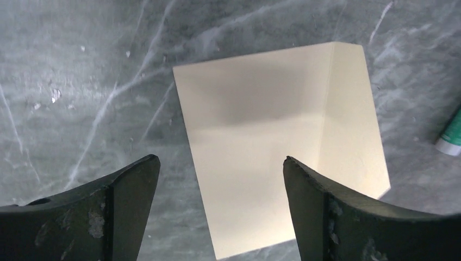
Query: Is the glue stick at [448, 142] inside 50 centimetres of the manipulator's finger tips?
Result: yes
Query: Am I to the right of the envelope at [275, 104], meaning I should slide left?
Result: no
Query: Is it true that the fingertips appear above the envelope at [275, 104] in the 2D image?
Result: no
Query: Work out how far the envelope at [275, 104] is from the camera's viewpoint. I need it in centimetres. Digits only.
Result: 17.5
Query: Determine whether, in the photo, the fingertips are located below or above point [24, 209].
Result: above
